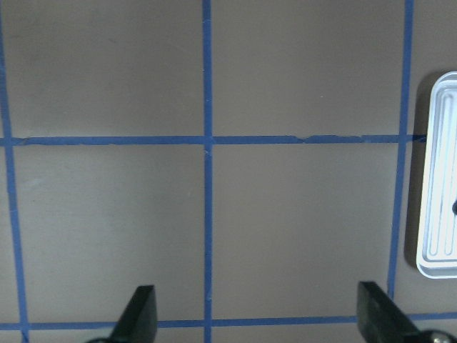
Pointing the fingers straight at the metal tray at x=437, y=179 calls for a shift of 24.8 centimetres to the right and 2.3 centimetres up.
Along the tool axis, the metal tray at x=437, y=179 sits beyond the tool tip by 26.4 centimetres.
